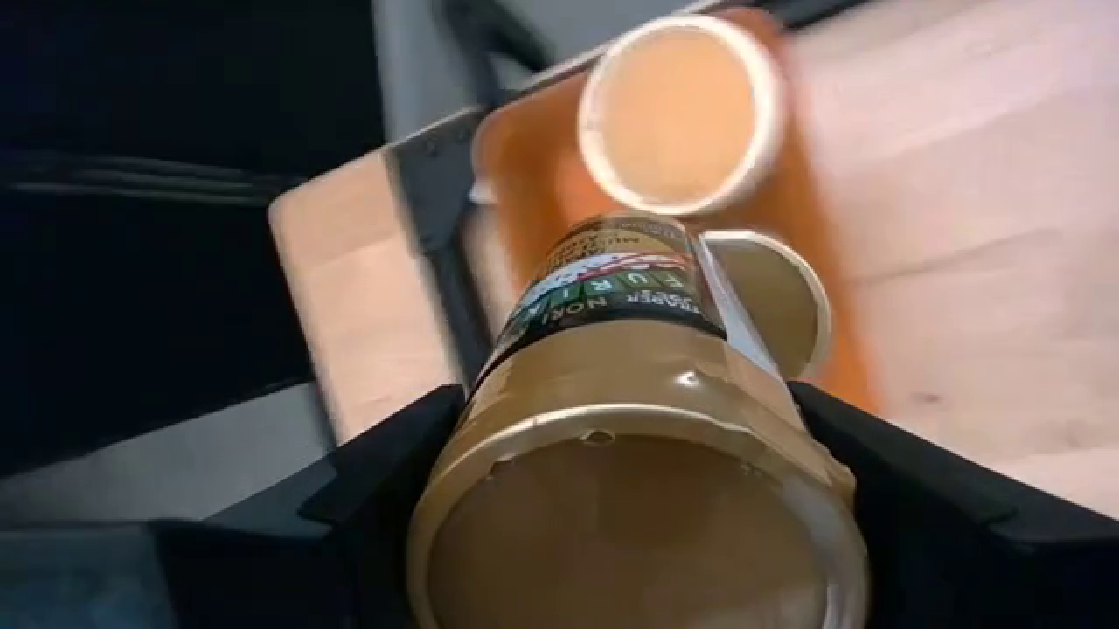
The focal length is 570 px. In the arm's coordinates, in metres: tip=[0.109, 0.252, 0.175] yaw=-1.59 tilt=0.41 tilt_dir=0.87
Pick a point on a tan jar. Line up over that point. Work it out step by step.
Tan jar: at (632, 435)
Where the gripper would land: (616, 418)
Offset right in the picture ~ 0.013 m
Offset up in the picture ~ 0.009 m, ignoring height (the point only appears below the landing spot because of the viewpoint)
Picture right, in the arm's axes = (cos(yaw), sin(yaw)) = (cos(-1.59), sin(-1.59)) = (-0.019, -1.000)
Picture up, in the arm's axes = (-sin(yaw), cos(yaw)) = (1.000, -0.019)
Move = offset right * picture right + offset up * picture up = 0.013 * (-0.019, -1.000) + 0.009 * (1.000, -0.019) = (0.009, -0.013) m
Target = tip + move = (0.109, 0.252) + (0.009, -0.013) = (0.118, 0.239) m
Length of the move = sqrt(0.009**2 + (-0.013)**2) = 0.016 m
Lined up before moving (within 0.02 m)? 0.016 < 0.02, so yes
